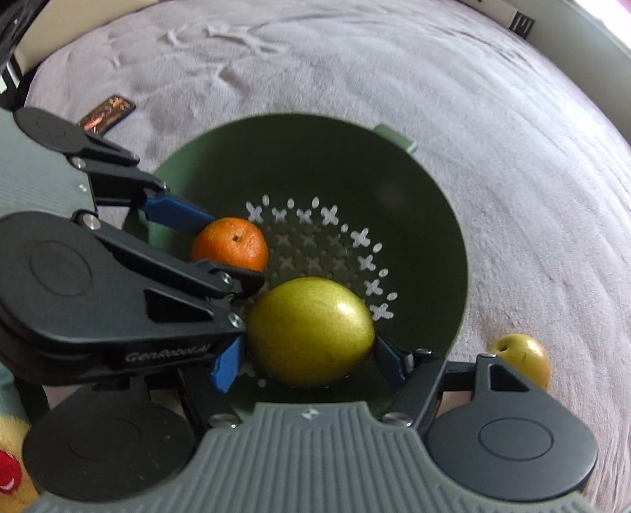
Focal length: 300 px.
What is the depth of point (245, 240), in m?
0.164
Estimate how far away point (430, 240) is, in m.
0.176
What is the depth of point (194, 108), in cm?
29.1
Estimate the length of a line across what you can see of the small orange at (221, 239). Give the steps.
Actual span: about 4.3 cm
Endpoints: (196, 236), (267, 247)
Apparent span = sqrt((267 - 196)^2 + (247 - 236)^2) = 72 px
